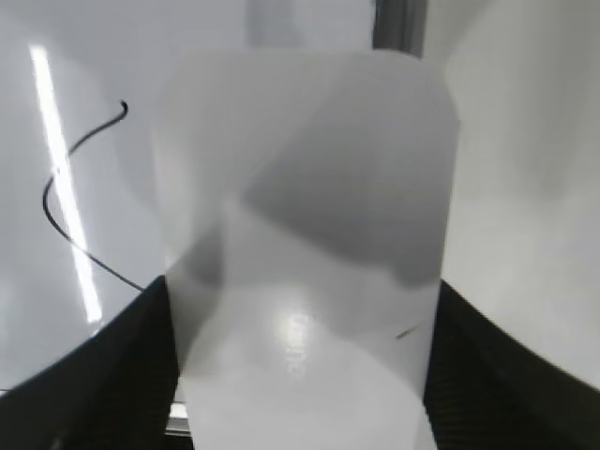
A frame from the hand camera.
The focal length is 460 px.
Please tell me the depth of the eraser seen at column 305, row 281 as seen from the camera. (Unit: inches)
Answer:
4.0 in
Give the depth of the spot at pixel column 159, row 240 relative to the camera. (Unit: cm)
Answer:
20.7 cm
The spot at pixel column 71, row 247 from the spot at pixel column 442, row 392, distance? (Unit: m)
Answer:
0.178 m
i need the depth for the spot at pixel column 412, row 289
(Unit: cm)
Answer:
10.3 cm
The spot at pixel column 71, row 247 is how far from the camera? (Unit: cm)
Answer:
21.2 cm
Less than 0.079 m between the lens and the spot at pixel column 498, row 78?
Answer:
No
